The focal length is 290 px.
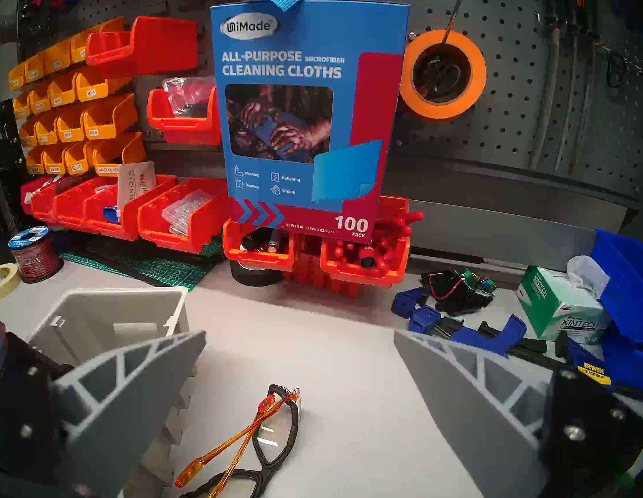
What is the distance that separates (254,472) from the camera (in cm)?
23.4

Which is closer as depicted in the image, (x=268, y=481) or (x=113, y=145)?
(x=268, y=481)

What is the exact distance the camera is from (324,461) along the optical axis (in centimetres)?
25.8

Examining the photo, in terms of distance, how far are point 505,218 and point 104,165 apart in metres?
0.734

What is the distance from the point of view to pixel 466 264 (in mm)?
584

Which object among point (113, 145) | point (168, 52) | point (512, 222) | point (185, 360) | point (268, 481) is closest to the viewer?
point (185, 360)

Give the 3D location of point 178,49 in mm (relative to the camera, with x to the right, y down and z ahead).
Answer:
(-215, -310, 382)

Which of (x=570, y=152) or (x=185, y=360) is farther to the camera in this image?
(x=570, y=152)

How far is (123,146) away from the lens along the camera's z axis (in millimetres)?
525

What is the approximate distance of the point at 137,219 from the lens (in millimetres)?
437

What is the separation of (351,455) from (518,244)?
15.90 inches

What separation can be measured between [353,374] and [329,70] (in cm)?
34.0

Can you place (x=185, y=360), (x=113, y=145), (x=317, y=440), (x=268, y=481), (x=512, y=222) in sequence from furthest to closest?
(x=113, y=145), (x=512, y=222), (x=317, y=440), (x=268, y=481), (x=185, y=360)

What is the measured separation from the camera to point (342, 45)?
0.759ft

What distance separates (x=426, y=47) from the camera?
13.30 inches

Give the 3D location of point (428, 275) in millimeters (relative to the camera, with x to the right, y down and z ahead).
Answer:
(197, 48, 520)

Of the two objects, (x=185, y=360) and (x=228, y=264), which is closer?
(x=185, y=360)

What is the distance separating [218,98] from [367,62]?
5.94 inches

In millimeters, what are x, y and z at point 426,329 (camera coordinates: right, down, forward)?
(149, 112, 395)

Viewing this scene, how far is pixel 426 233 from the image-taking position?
0.476 m

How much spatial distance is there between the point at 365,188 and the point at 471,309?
309 mm

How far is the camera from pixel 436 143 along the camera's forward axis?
430 millimetres

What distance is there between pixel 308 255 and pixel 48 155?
68.1 centimetres
